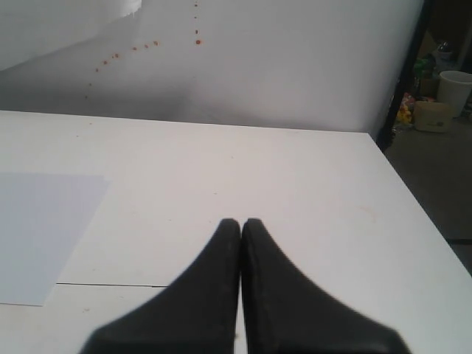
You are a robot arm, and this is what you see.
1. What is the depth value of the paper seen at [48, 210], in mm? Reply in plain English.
457 millimetres or so.
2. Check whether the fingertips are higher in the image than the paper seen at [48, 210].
No.
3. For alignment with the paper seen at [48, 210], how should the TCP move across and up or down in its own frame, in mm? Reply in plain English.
To line the gripper up with the paper seen at [48, 210] in its own frame, it should move 232 millimetres to the left and 142 millimetres down.
